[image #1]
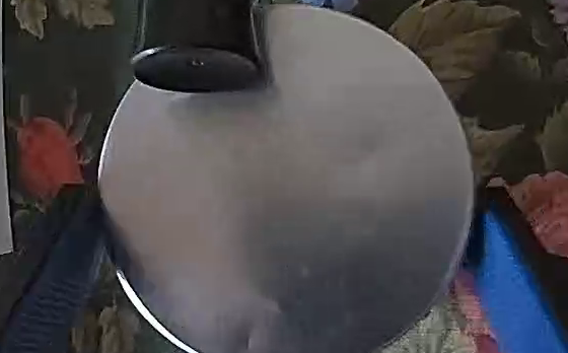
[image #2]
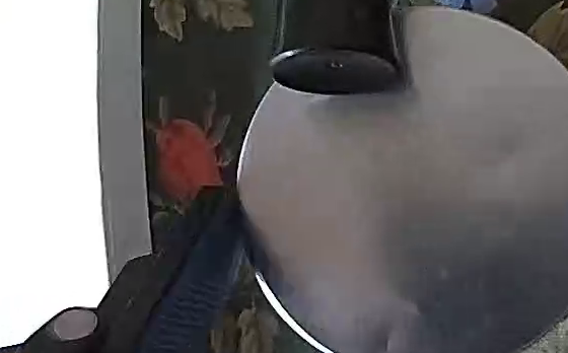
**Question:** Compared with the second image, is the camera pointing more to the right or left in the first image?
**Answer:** Right.

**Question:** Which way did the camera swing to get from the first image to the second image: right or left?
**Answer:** Left.

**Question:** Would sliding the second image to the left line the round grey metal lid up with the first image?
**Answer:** Yes.

